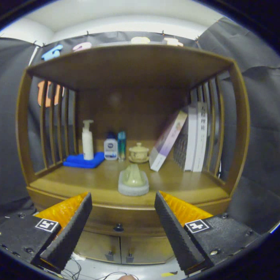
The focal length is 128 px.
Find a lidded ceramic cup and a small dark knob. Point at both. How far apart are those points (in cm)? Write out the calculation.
Lidded ceramic cup: pixel (139, 153), depth ~ 49.3 cm
Small dark knob: pixel (118, 227), depth ~ 22.5 cm
Offset in the image plane ~ 19.0 cm
Depth offset = 49.3 - 22.5 = 26.8 cm
Straight-line distance = sqrt(offset in the image plane**2 + depth offset**2) = sqrt(19.0**2 + 26.8**2) = 32.9 cm
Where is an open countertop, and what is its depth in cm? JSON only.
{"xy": [90, 184], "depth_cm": 32.5}
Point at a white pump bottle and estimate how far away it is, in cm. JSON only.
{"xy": [87, 140], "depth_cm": 51.1}
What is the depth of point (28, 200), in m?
0.88
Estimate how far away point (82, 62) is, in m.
0.24
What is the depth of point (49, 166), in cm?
38.7
